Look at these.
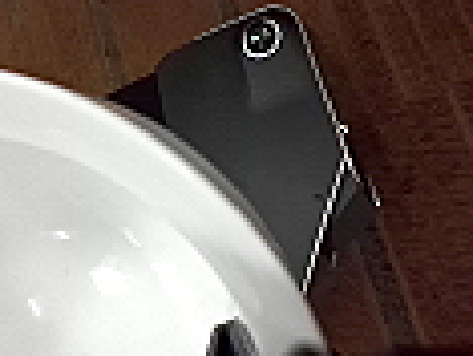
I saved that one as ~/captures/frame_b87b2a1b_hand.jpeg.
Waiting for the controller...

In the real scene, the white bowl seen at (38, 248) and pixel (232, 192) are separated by 92 mm, point to point.
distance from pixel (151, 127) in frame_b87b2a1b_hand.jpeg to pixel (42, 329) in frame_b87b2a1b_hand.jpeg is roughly 101 mm
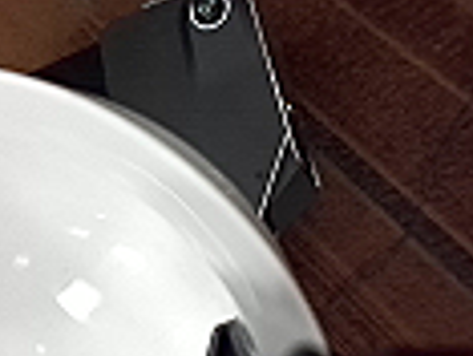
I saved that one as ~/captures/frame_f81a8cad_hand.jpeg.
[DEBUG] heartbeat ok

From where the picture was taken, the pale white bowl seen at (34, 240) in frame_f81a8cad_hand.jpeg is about 152 mm away.
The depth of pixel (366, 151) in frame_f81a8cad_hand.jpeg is 711 mm.
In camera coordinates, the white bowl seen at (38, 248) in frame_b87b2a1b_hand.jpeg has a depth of 148 mm.
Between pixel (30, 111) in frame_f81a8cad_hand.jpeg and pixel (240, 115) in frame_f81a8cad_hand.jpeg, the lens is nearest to pixel (30, 111) in frame_f81a8cad_hand.jpeg.
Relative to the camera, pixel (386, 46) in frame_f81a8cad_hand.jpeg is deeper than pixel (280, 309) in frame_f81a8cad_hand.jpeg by 593 mm.
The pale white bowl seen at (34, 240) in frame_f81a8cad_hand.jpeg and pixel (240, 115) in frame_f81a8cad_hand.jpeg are 351 mm apart.
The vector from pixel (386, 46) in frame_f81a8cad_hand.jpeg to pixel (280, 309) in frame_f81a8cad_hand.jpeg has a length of 709 mm.
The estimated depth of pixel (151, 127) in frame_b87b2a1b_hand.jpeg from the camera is 119 mm.
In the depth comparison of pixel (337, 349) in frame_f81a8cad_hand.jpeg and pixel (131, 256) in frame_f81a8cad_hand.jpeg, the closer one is pixel (131, 256) in frame_f81a8cad_hand.jpeg.
